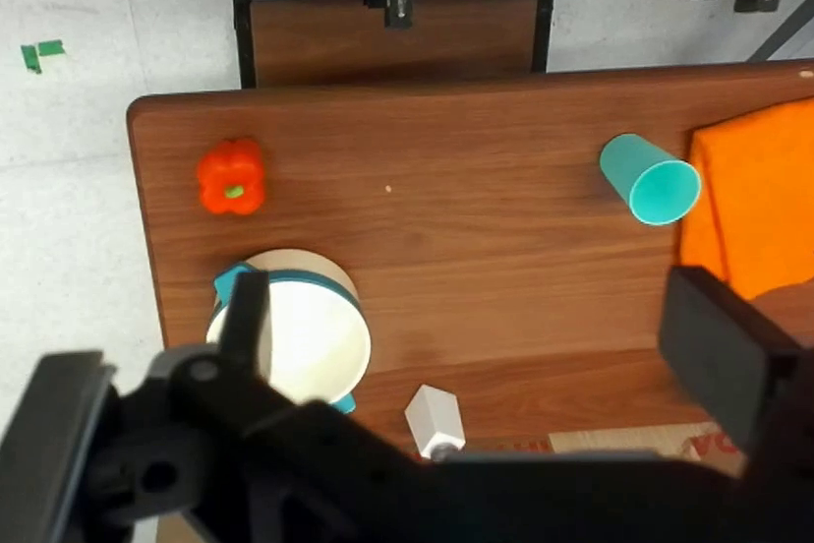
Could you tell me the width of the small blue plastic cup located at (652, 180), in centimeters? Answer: roughly 4.9 cm
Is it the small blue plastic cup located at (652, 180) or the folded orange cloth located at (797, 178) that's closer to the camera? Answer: the small blue plastic cup
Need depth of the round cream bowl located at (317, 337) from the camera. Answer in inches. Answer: roughly 22.7 in
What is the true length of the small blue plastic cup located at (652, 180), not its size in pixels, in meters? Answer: roughly 0.079 m
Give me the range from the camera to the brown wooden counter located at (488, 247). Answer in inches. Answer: roughly 24.0 in
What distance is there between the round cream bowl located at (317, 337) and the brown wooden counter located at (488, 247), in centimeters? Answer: roughly 16.4 cm
